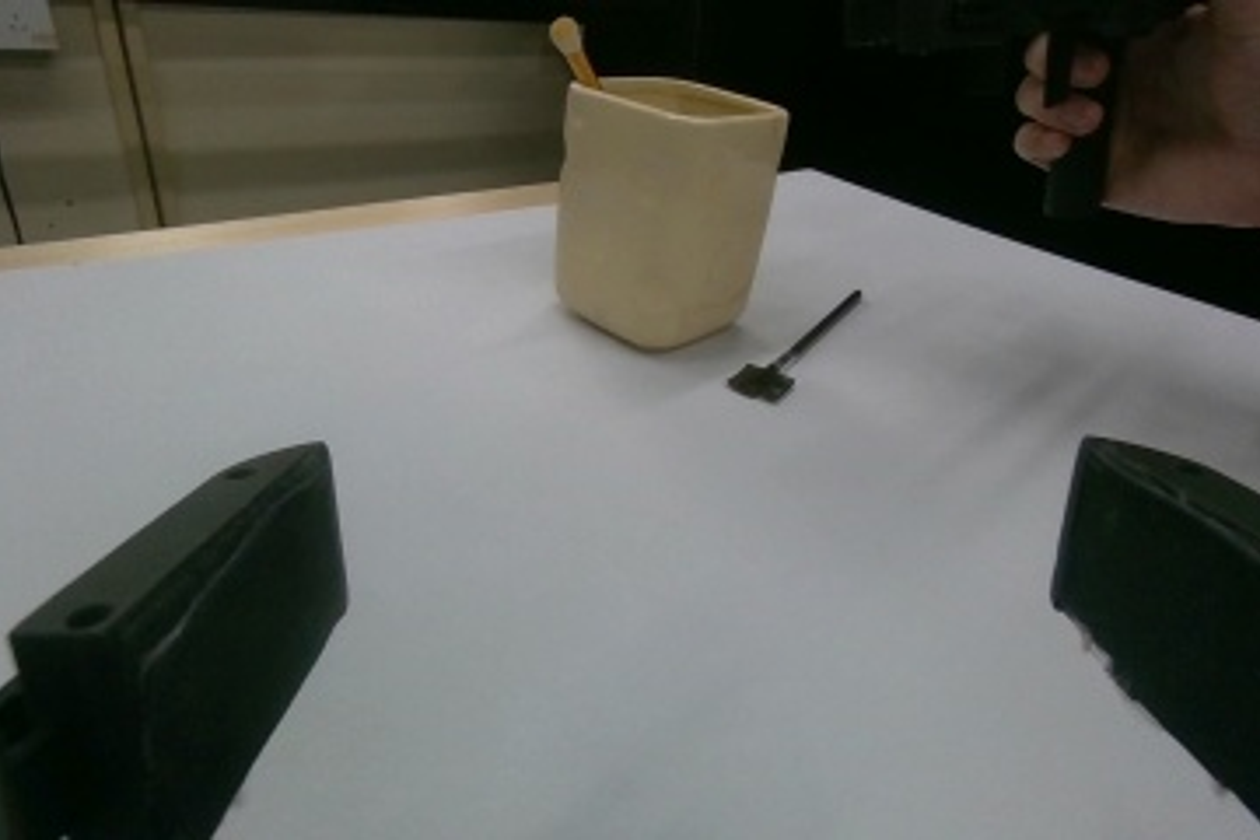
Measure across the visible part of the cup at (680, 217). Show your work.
Actual span ≈ 9.7 cm
Opposite edges: (562, 194), (761, 234)
Span in the image = √((761 - 562)² + (234 - 194)²) = 203 px
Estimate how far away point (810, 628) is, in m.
0.230
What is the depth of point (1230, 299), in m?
0.859
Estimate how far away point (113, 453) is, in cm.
25.8
